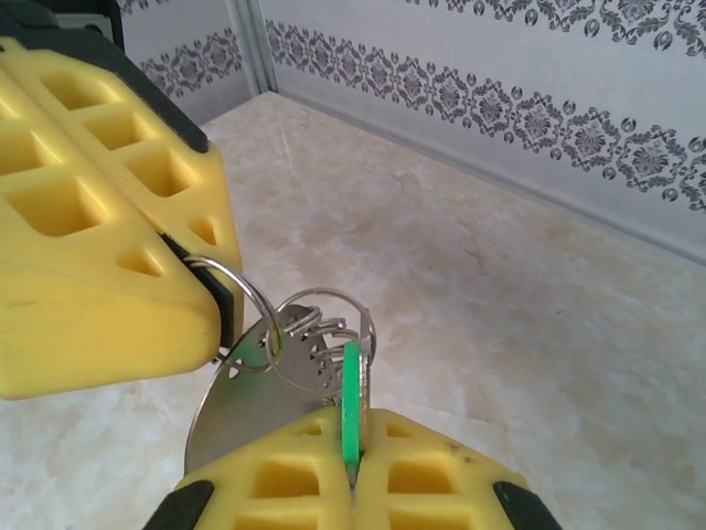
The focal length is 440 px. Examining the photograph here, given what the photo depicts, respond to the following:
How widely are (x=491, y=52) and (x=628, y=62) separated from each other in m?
0.14

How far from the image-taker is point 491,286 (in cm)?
42.6

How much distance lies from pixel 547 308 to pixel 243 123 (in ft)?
1.78

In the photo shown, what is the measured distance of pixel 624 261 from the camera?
43.0cm

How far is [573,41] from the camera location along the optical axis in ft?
1.35

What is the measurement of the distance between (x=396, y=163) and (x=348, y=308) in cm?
24.4

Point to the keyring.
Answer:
(234, 411)

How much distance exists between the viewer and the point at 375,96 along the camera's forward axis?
640 millimetres

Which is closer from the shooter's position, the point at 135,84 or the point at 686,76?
the point at 135,84

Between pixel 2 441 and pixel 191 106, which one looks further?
pixel 191 106

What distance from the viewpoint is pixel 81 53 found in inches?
3.50

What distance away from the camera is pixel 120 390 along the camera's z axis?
390mm

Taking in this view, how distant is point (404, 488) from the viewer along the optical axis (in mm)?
72

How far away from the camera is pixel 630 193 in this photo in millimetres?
454

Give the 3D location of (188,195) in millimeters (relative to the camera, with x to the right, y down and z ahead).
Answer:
(-31, -14, 81)

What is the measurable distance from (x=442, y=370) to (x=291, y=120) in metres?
0.48

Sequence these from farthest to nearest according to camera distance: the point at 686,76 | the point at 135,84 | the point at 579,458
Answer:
the point at 686,76
the point at 579,458
the point at 135,84

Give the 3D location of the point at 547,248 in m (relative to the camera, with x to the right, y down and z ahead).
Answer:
(0.203, -0.022, 0.452)
